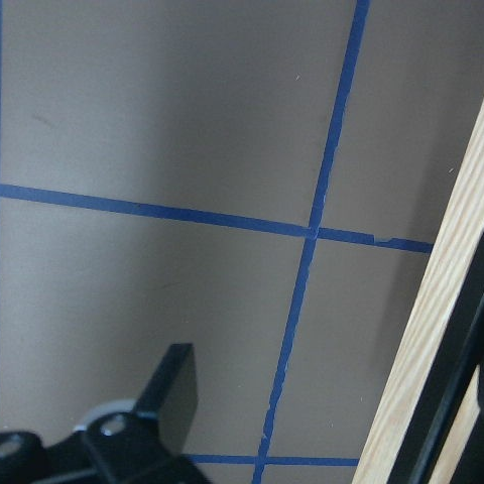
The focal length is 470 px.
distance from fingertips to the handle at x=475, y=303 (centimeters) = 5
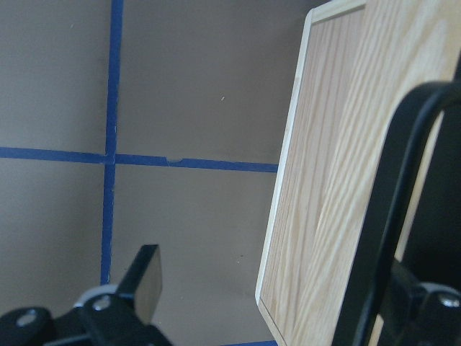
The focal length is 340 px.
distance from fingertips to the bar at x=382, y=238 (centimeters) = 6
